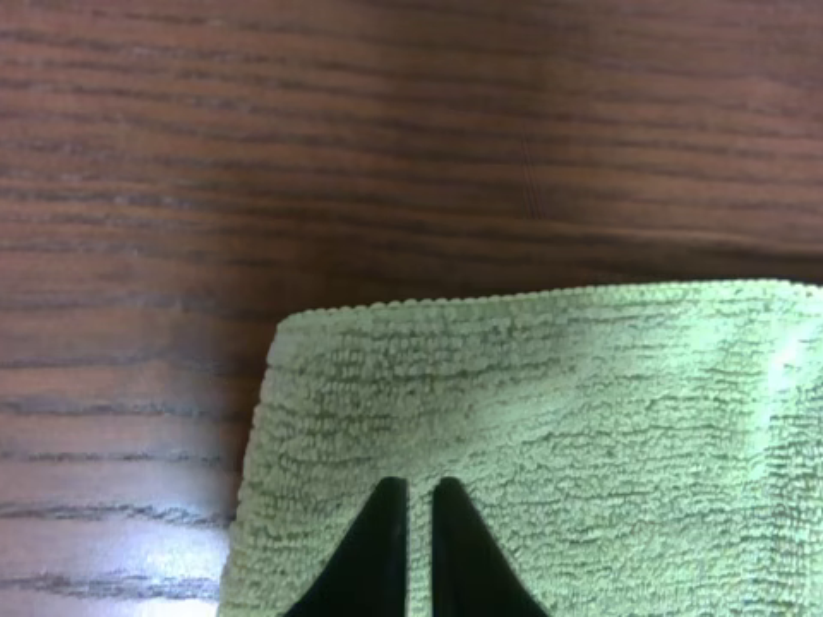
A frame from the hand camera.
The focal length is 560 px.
Tell me if the lime-green cloth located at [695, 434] is further right than the fingers. (yes/no) Answer: yes
How far must the jaws travel forward to reach the level of the lime-green cloth (centimetres)? Answer: About 3.4 centimeters, forward only.
